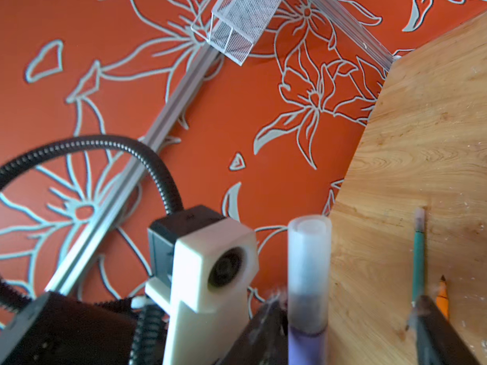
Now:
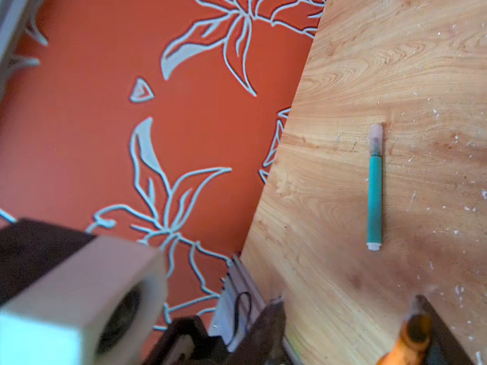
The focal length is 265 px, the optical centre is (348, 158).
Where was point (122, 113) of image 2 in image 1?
[222, 178]
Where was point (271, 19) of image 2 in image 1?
[333, 111]
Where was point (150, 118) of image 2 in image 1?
[240, 182]
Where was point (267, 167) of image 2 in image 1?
hidden
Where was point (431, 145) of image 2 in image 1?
[463, 229]
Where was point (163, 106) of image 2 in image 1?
[250, 174]
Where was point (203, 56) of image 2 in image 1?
[282, 138]
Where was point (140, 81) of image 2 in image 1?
[237, 155]
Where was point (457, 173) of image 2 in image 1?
[482, 253]
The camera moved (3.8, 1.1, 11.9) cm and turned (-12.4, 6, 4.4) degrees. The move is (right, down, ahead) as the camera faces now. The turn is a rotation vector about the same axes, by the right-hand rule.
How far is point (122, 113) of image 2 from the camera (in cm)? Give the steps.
Same point in image 1: (222, 178)
Lens distortion: small
With the camera's turn undone = (222, 178) rotated by (12.4, -6, -4.4) degrees = (185, 131)
Shift in x = 185 - 122 = 63 px
Pixels from centre = 185 - 348 = -163 px
Depth = (focal length * move right - pixels from centre * move ahead) / shift = (265 * 3.8 - (-163) * 11.9) / 63 = (1007 - (-1939.7)) / 63 = 2946.7 / 63 = 46.8 cm
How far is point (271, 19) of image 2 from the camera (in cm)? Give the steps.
Same point in image 1: (333, 111)
Lens distortion: small, but non-square pixels can throw off triangulation
Estimated depth ≈ 59.2 cm
